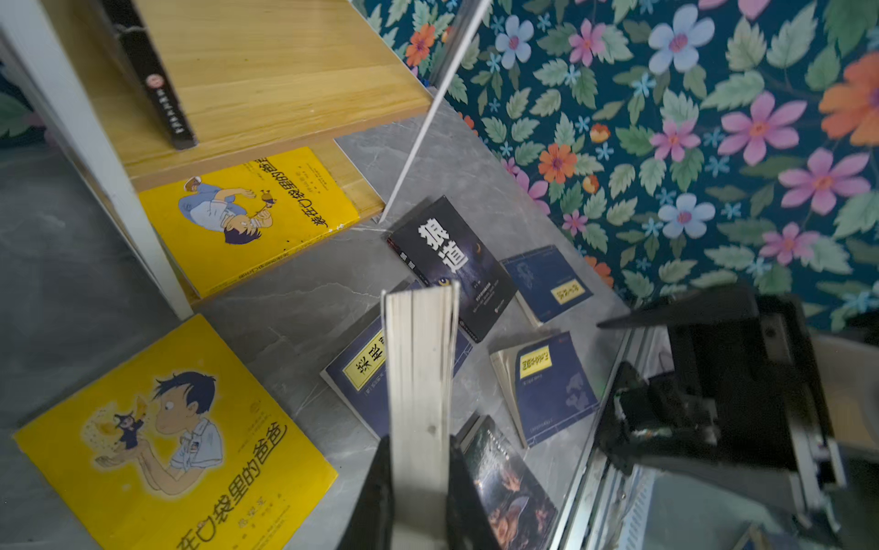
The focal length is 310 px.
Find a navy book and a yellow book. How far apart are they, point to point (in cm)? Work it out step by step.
Navy book: pixel (547, 281), depth ≈ 60.0 cm
Yellow book: pixel (172, 455), depth ≈ 26.6 cm
Offset in the image plane ≈ 48.4 cm
Depth offset = 60.0 - 26.6 = 33.4 cm
Total distance = √(offset in the image plane² + depth offset²) = √(48.4² + 33.4²) = 58.8 cm
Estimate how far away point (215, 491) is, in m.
0.268
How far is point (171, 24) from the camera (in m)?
0.224
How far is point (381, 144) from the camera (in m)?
0.591
